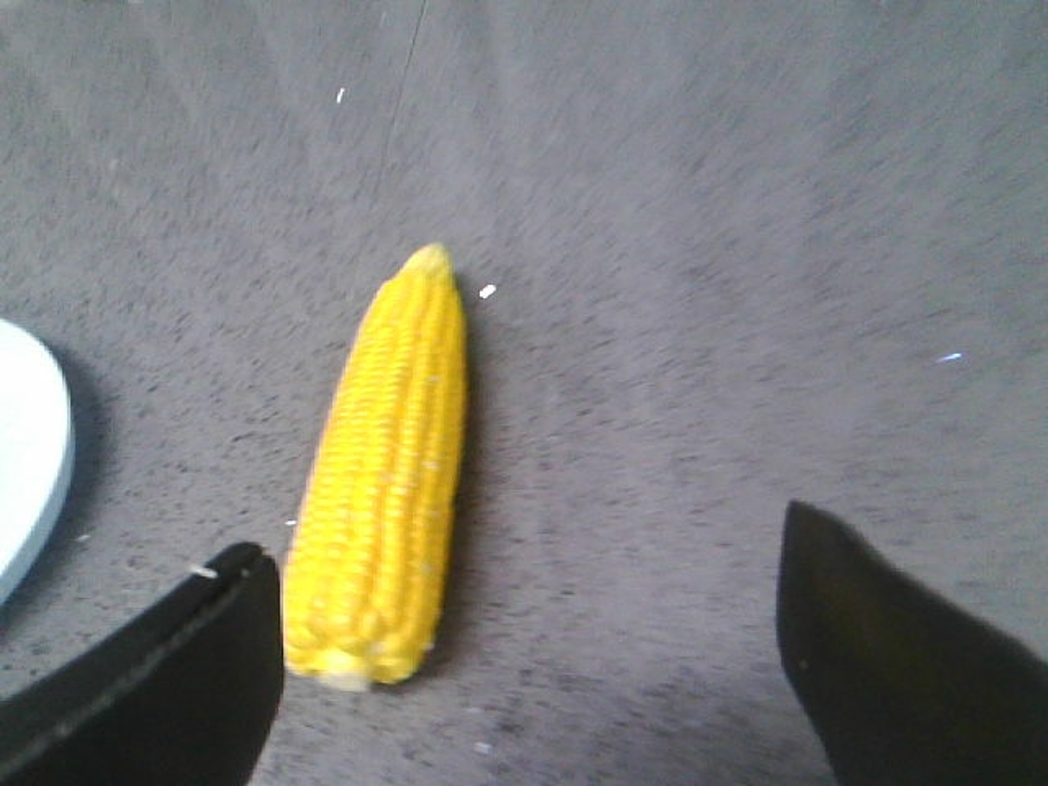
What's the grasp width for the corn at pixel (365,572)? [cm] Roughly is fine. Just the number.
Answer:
5
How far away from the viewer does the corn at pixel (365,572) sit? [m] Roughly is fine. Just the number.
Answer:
0.23
